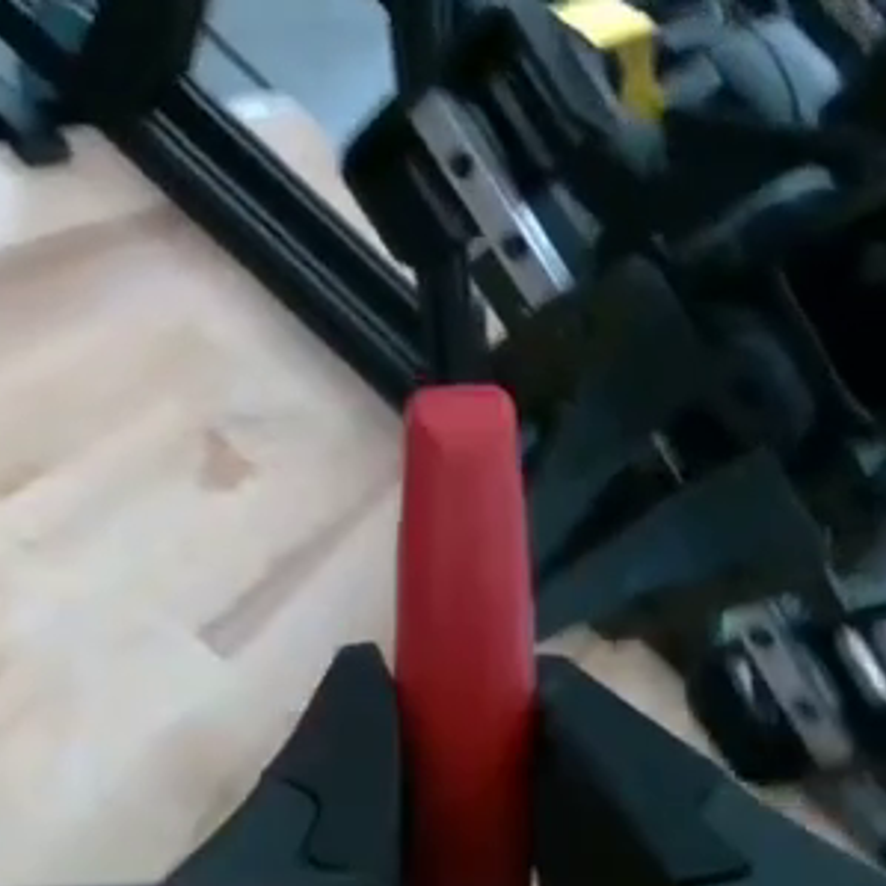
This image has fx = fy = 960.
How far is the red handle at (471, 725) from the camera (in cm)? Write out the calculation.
Physical size ≈ 1.2 cm
Endpoints: (404, 725), (531, 725)
Size in pixels = 531 - 404 = 127 px
Depth = focal length * physical size / size in pixels = 960 * 1.2 / 127 = 9.1 cm
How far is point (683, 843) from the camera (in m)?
0.07
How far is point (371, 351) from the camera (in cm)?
45.7
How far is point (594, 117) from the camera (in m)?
0.20
